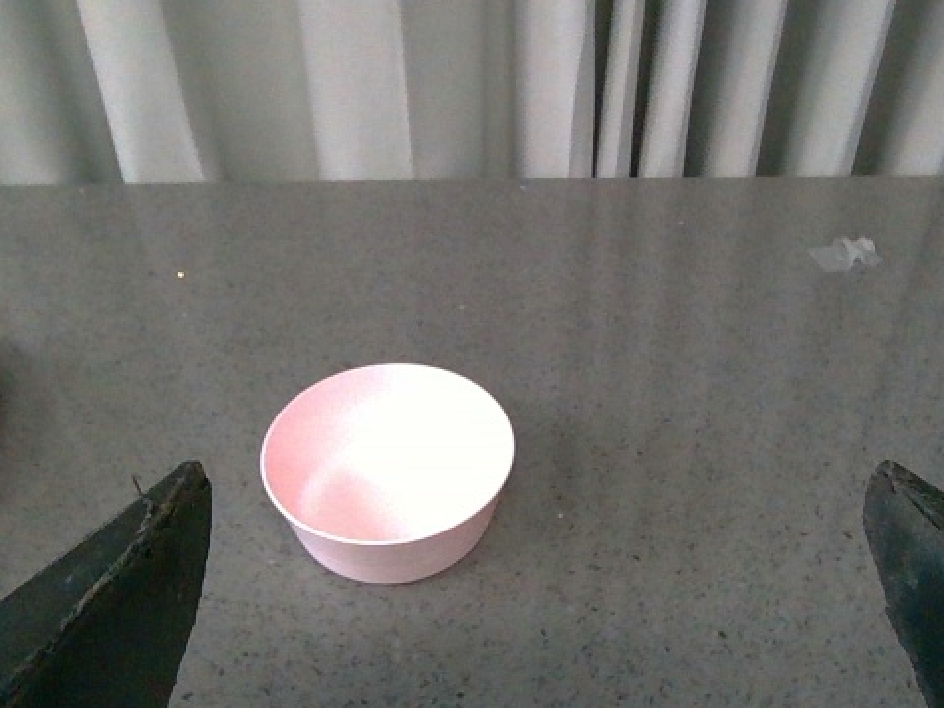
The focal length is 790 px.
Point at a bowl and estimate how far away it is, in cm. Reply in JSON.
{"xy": [387, 469], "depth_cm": 42.7}
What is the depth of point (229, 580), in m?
0.367
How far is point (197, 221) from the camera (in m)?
0.681
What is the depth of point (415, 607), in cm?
35.5
